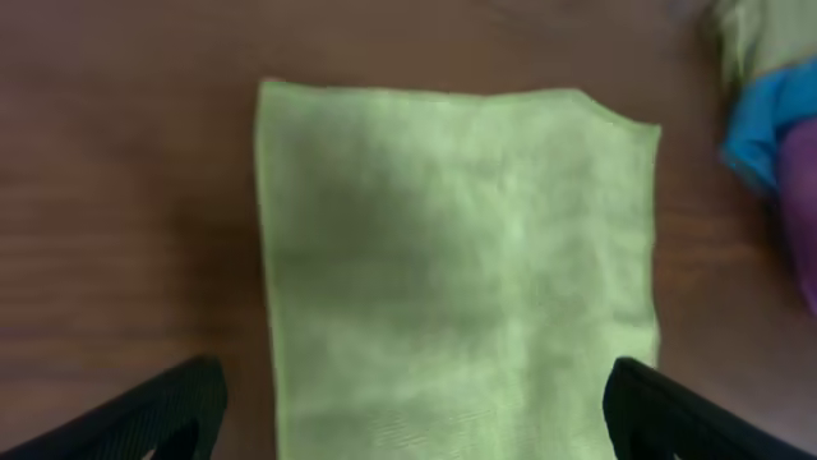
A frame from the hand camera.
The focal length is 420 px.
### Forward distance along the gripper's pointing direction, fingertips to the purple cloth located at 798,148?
About 27.5 centimeters

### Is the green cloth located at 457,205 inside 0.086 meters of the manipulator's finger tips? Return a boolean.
False

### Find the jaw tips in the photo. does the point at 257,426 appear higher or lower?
Lower

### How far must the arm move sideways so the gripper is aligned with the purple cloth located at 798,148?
33.1 centimeters to the right

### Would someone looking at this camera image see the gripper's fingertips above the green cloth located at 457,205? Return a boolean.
False

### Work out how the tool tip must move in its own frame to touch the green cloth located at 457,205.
2.9 centimeters to the right, 2.5 centimeters down, 16.3 centimeters forward

